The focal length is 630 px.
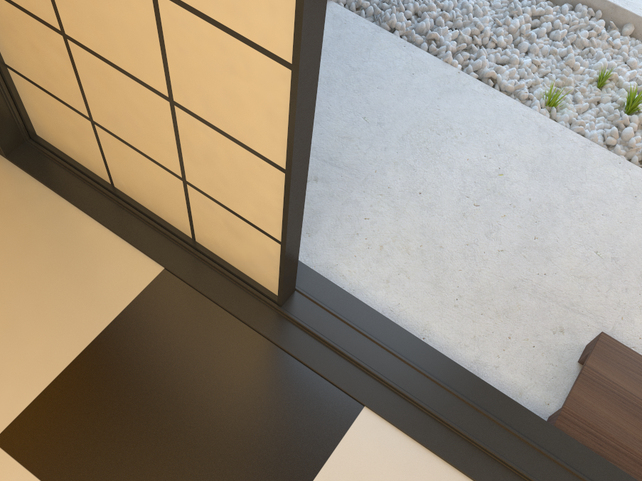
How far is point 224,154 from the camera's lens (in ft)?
4.40

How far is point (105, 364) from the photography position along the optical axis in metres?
1.56

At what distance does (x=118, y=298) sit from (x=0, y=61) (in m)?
0.67

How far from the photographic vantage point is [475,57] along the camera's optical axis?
8.29 feet

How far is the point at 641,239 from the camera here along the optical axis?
2099mm

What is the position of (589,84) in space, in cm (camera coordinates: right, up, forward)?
(106, 61, 252)

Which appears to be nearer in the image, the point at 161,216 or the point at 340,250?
the point at 161,216

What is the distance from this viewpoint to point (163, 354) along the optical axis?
1592 mm

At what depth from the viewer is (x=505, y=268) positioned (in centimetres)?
199

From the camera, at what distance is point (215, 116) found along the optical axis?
1.26m

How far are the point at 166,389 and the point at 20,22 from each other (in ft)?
3.00

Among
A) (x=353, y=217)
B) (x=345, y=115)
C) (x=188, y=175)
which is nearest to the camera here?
(x=188, y=175)

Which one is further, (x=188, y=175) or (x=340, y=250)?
(x=340, y=250)

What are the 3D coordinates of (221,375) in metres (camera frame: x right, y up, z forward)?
(-0.25, -0.34, 1.57)

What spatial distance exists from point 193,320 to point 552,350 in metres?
1.05

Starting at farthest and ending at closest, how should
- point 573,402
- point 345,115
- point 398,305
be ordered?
point 345,115 > point 398,305 > point 573,402

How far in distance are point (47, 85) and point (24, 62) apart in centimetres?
7

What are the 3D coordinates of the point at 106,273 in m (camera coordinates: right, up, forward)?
(-0.58, -0.09, 1.71)

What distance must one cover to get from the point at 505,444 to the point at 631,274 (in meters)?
0.83

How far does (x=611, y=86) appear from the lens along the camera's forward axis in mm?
2510

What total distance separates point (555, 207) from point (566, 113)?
484 millimetres

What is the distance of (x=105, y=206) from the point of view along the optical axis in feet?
5.95

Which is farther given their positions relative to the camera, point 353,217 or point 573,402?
point 353,217
